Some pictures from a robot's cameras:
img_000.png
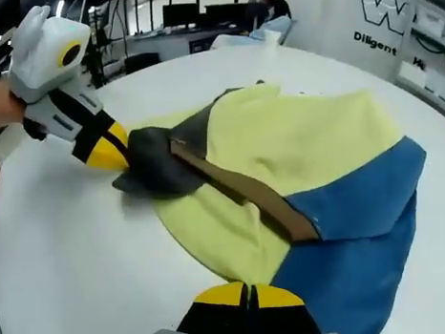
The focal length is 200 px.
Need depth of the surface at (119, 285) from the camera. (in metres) About 0.113 meters.
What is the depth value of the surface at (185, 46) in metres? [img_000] 1.813 meters.
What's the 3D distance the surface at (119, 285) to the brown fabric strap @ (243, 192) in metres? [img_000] roughly 0.120 meters
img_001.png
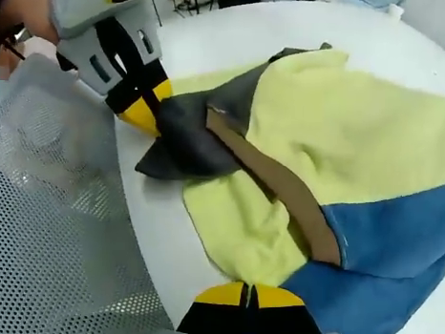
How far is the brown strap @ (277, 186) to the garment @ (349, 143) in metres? roughly 0.076 meters
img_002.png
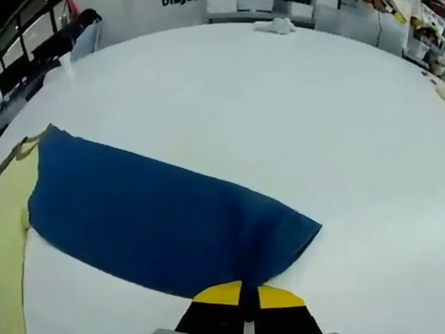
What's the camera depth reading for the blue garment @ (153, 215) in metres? 0.152 meters.
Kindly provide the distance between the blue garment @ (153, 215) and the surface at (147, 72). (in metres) Roughly 0.332 meters.
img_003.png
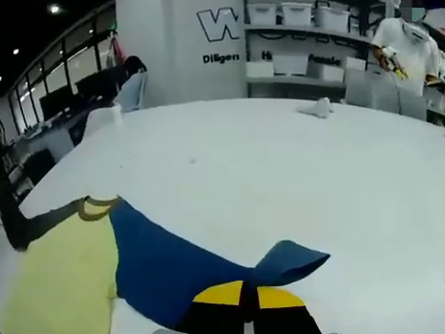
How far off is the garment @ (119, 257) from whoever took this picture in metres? Roughly 0.268 meters from the viewpoint.
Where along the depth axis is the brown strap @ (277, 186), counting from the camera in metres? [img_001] The depth is 0.136 meters.
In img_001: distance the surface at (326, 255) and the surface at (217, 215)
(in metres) They're about 0.079 meters apart.
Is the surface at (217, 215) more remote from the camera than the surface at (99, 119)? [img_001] No
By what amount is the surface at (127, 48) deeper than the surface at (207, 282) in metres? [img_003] The surface at (127, 48) sits 1.887 meters further back.
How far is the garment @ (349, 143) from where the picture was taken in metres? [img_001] Looks like 0.146 meters.
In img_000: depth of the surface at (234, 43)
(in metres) Maybe 1.666 meters.
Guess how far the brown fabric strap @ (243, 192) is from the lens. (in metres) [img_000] 0.159 meters, roughly.
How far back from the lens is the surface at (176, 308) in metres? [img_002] Its depth is about 0.108 meters.
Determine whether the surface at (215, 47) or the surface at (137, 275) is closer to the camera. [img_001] The surface at (137, 275) is closer.
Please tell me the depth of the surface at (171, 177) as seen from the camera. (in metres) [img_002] About 0.177 meters from the camera.
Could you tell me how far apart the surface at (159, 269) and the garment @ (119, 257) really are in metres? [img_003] Somewhere around 0.077 meters.
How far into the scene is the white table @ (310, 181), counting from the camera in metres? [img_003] About 0.378 meters from the camera.
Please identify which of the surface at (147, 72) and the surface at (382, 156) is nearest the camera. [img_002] The surface at (382, 156) is in front.
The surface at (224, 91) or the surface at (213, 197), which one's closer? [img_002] The nearer one is the surface at (213, 197).
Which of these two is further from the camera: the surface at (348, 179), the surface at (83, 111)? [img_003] The surface at (83, 111), it's more distant.
